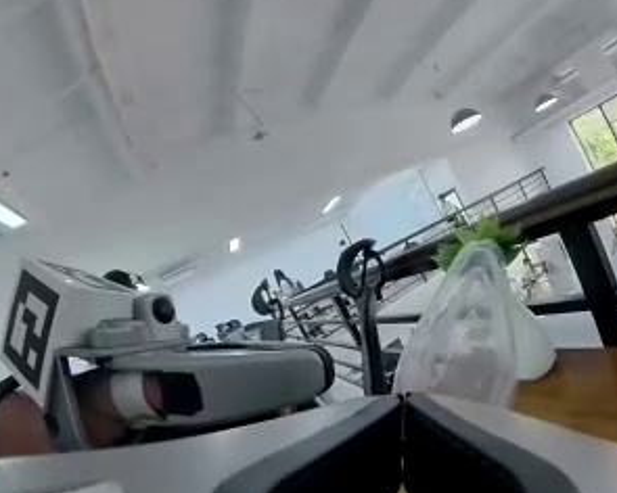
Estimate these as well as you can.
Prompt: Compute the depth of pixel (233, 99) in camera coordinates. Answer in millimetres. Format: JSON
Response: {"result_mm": 4434}

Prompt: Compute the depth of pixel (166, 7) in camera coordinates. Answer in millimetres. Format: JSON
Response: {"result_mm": 2632}

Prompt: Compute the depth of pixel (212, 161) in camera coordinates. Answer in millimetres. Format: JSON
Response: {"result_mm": 5418}

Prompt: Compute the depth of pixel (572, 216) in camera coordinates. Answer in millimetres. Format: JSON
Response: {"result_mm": 441}

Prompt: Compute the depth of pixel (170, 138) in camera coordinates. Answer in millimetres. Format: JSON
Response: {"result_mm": 4713}

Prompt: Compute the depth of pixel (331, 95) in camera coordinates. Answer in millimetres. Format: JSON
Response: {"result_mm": 5268}

